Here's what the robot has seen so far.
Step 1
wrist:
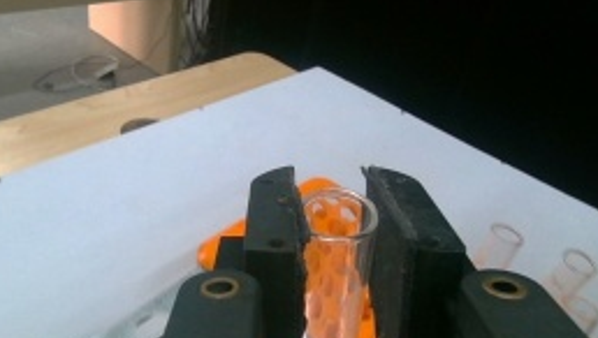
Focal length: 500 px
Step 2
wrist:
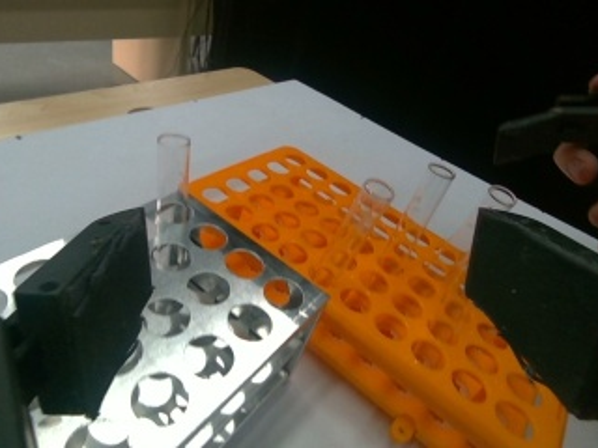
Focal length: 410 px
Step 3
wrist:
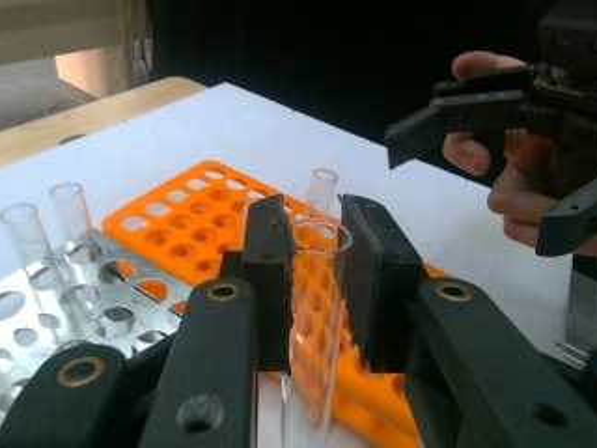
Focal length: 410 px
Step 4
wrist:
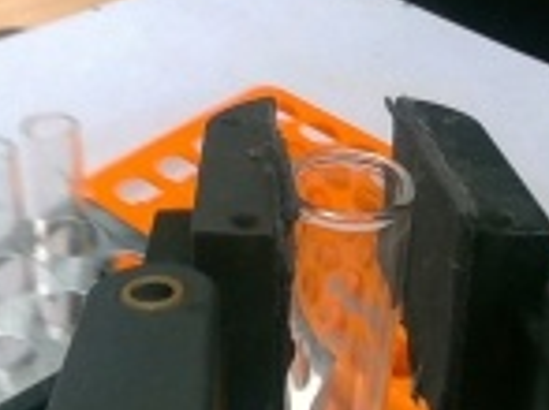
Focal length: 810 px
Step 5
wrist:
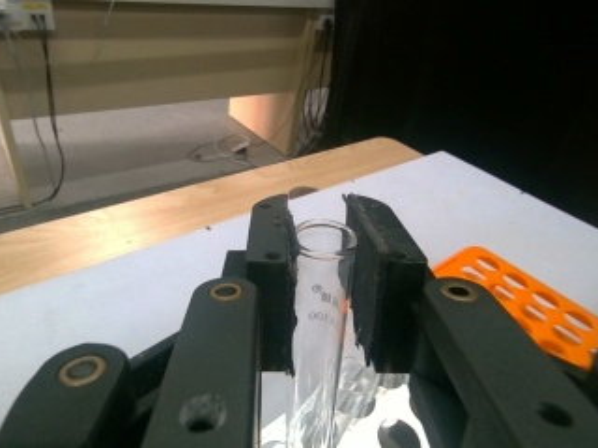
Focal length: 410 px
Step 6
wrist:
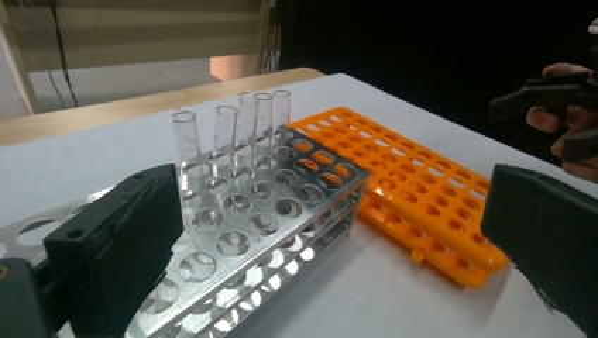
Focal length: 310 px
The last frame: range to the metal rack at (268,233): 18 cm
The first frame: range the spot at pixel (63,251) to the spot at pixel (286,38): 126 cm
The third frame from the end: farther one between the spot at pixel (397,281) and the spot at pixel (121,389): the spot at pixel (397,281)
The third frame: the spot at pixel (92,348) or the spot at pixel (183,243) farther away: the spot at pixel (183,243)
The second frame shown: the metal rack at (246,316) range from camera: 17 cm
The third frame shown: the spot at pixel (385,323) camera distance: 8 cm
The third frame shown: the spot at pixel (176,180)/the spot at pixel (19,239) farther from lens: the spot at pixel (176,180)
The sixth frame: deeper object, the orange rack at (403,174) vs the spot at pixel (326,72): the spot at pixel (326,72)
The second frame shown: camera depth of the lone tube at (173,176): 19 cm
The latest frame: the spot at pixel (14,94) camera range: 174 cm
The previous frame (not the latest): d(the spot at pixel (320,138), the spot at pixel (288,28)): 52 cm
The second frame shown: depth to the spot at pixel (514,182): 105 cm
